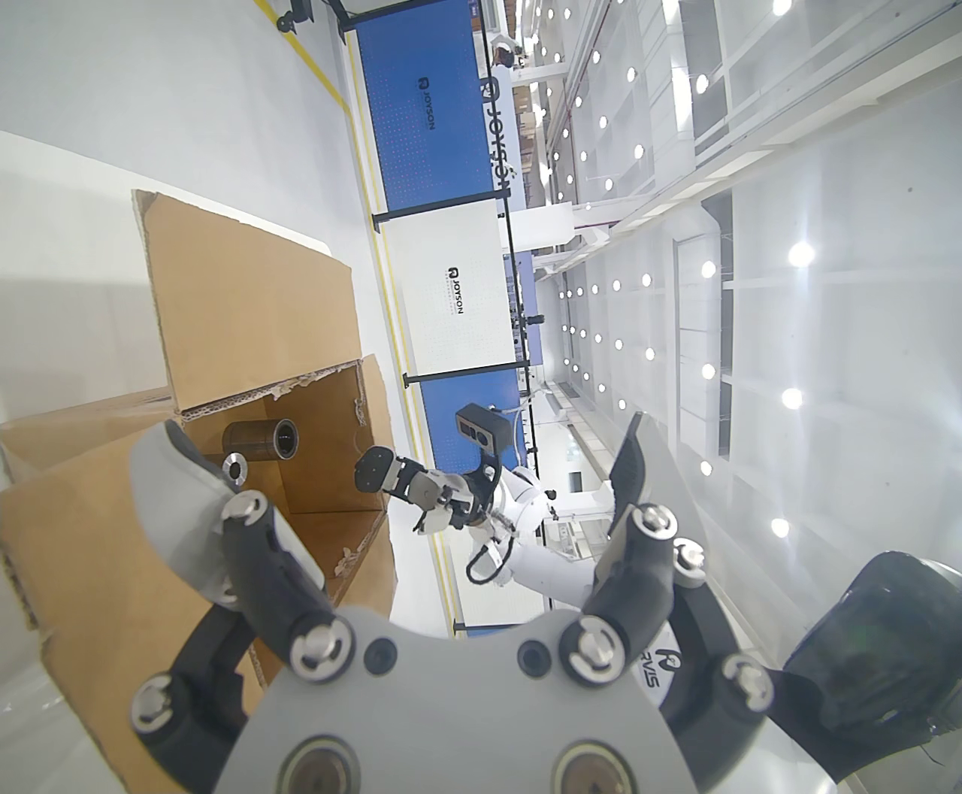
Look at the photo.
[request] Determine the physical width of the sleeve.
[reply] 5.2 centimetres
